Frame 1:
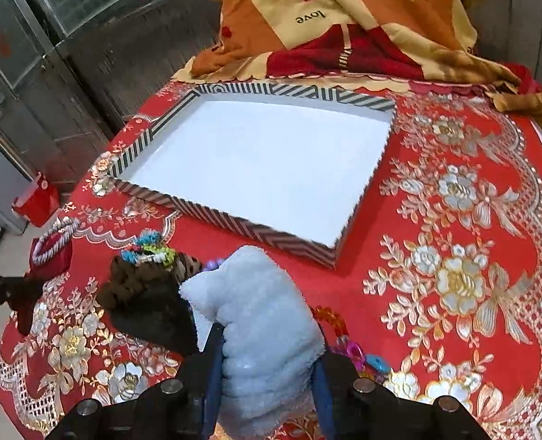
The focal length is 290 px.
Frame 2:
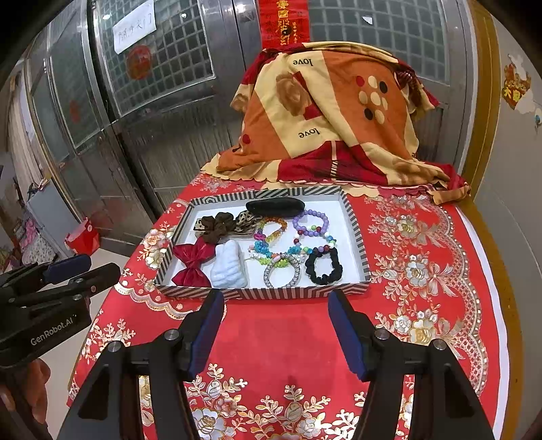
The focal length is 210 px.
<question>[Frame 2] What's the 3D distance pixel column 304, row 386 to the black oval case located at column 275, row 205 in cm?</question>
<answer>30.1 cm</answer>
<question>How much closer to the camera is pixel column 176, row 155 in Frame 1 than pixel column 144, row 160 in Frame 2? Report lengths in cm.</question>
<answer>56.6 cm</answer>
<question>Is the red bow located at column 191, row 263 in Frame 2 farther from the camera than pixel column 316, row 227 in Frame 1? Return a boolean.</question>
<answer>true</answer>
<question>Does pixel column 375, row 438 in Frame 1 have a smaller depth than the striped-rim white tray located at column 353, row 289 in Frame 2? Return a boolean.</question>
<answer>true</answer>
